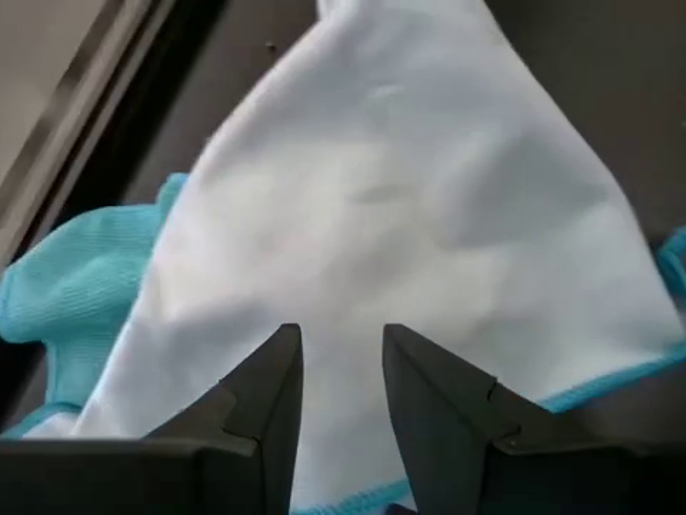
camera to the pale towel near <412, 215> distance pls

14.7 cm

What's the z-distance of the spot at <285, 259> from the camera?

14.4 cm

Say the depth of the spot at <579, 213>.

15.0 cm

